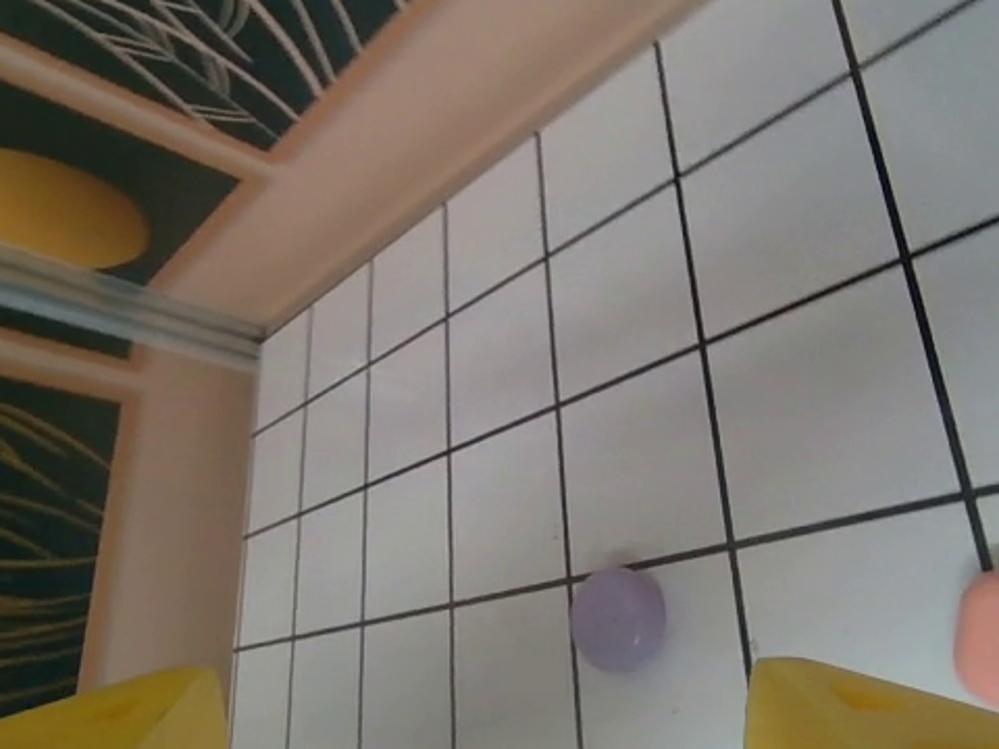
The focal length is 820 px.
Q: Would the small lilac puck go between two walls 10 cm apart?
A: yes
